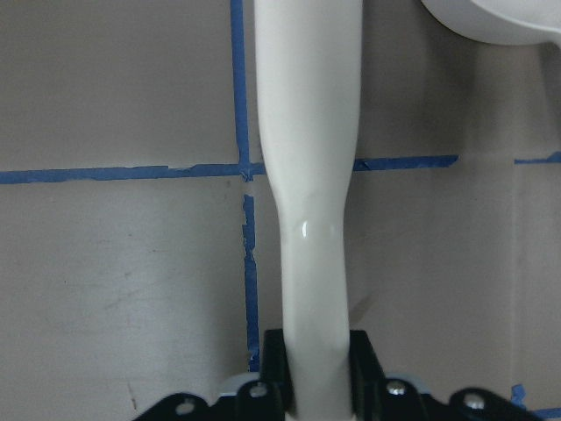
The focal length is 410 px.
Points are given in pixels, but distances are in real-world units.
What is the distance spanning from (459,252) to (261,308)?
0.596 feet

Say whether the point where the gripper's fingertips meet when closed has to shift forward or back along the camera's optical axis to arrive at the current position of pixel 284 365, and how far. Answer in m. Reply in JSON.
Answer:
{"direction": "back", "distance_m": 0.027}

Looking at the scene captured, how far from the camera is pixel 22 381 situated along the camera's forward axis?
33.5 cm

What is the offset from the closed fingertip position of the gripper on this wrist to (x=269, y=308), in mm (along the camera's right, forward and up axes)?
(-24, 189, -25)

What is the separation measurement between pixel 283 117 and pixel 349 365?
9.0 cm

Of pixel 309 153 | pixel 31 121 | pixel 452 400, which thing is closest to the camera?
pixel 452 400

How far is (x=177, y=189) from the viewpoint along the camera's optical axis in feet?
1.101

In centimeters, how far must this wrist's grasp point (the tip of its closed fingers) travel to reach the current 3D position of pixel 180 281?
20.6

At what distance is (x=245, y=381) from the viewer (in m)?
0.117

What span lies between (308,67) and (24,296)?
0.314 m

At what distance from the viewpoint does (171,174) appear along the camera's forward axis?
33.4 centimetres

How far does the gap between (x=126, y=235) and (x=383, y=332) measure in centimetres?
23.6

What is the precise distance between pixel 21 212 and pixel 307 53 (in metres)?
0.292

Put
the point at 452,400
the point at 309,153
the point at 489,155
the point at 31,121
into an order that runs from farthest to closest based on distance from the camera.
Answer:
the point at 489,155 > the point at 31,121 > the point at 309,153 > the point at 452,400

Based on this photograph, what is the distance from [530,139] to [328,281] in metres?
0.312

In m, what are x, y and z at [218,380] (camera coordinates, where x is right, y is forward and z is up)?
(-0.055, 0.350, -0.145)

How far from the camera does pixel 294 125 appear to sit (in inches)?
5.57

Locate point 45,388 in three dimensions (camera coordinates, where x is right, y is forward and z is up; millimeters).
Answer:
(-198, 337, -147)

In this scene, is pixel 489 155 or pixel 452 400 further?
pixel 489 155

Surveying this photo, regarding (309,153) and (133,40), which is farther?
(133,40)

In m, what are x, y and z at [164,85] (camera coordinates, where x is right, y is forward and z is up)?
(-0.096, 0.329, 0.102)

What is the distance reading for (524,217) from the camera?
0.364 meters

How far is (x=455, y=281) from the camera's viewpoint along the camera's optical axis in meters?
0.362

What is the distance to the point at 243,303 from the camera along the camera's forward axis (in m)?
0.347

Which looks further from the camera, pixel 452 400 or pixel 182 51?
pixel 182 51

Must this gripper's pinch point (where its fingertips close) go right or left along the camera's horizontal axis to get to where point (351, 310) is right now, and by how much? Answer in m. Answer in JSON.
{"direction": "right", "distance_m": 0.048}

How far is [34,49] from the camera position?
0.318 meters
